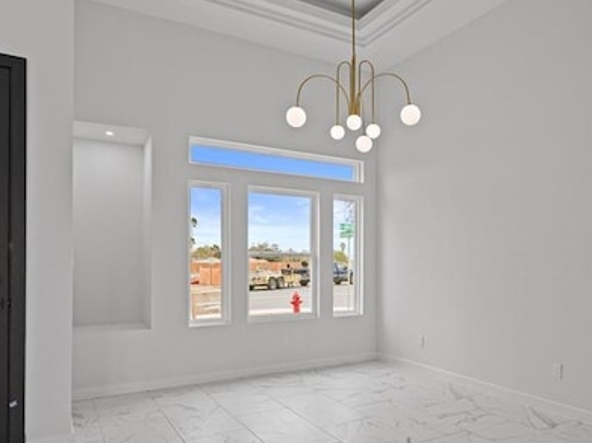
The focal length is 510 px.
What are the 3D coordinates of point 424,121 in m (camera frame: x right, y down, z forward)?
(1.44, -1.11, 5.62)

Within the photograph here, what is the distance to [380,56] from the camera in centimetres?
597

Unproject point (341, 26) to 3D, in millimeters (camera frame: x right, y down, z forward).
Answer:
(494, -2013, 5425)

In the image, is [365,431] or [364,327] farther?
[364,327]

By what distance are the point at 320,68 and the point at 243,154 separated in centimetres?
142

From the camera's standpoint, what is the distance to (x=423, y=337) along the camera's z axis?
5500 millimetres

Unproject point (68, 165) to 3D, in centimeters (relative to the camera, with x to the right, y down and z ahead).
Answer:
(-153, -37, 381)

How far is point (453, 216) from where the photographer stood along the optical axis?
5.14 meters

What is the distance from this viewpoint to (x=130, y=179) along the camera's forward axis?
19.1 feet

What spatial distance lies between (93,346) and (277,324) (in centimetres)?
183

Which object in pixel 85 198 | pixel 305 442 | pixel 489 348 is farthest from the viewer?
pixel 85 198

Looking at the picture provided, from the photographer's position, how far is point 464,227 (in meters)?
4.99

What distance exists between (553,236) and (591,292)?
22.3 inches

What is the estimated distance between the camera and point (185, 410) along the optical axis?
4.36m

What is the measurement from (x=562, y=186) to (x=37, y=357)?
13.4ft

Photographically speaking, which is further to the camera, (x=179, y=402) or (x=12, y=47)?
(x=179, y=402)

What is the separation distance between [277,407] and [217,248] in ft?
6.32

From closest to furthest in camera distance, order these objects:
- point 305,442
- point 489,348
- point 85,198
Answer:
point 305,442, point 489,348, point 85,198

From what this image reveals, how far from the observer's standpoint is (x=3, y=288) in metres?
3.59

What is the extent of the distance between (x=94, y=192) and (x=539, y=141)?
4.42 m

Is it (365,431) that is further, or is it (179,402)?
(179,402)

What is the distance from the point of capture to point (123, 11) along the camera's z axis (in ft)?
17.2

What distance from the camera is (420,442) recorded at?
11.2 feet
